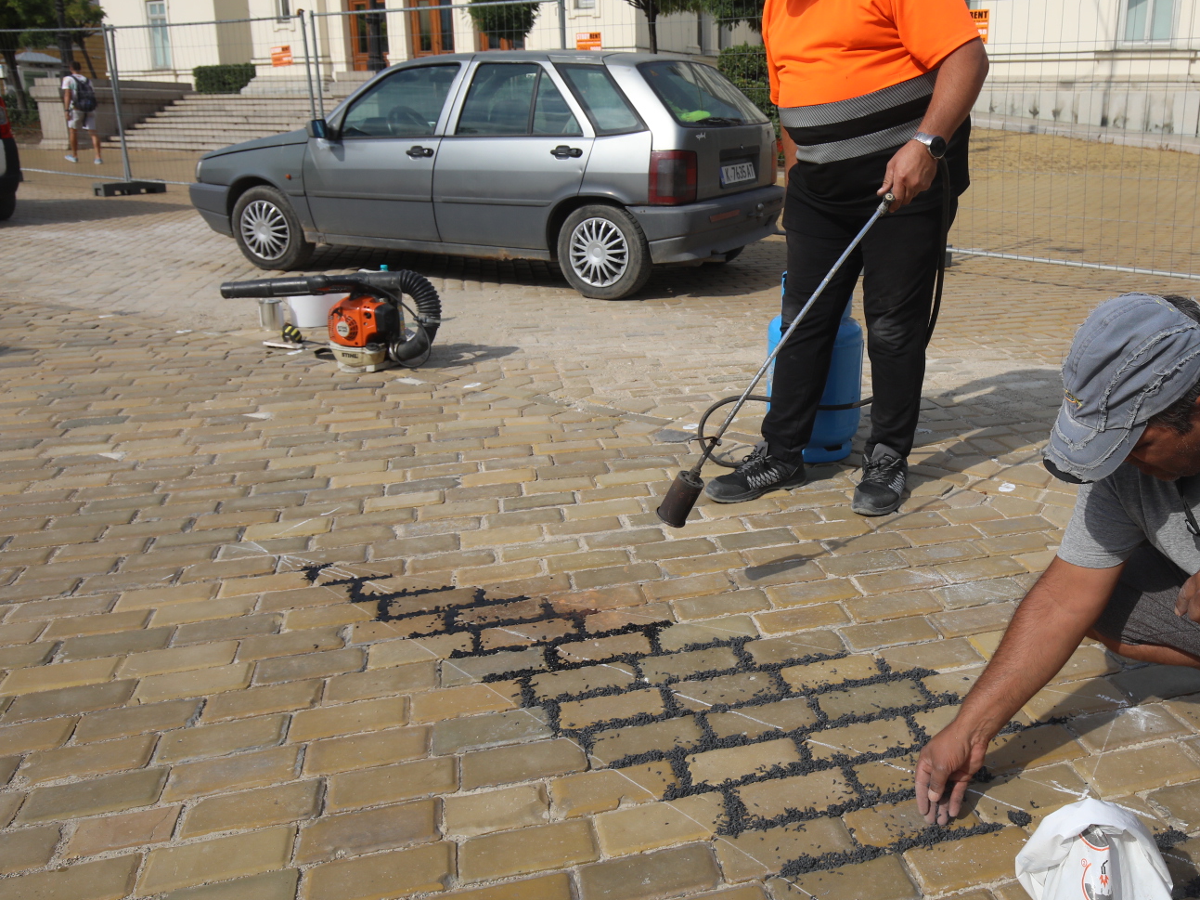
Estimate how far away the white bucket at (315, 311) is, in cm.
589.5
